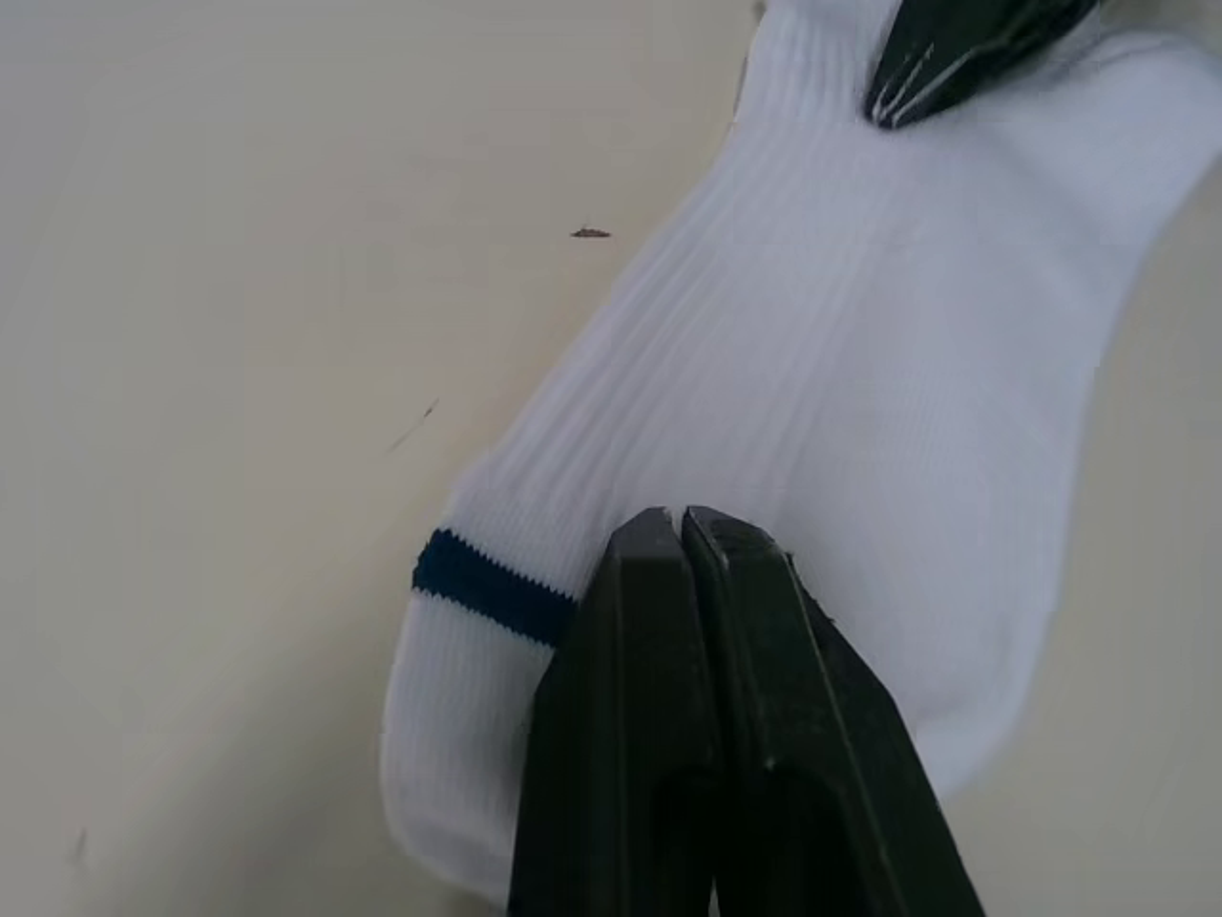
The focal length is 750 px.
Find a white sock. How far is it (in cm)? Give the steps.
Position in the image: (846, 358)
Endpoints: (555, 369), (1062, 551)
Size in pixels = sqrt((1062 - 555)^2 + (551 - 369)^2) = 539 px
Physical size ≈ 7.9 cm
Depth = focal length * physical size / size in pixels = 750 * 7.9 / 539 = 11.0 cm
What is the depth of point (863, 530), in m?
0.10
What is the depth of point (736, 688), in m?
0.06
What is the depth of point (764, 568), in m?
0.07
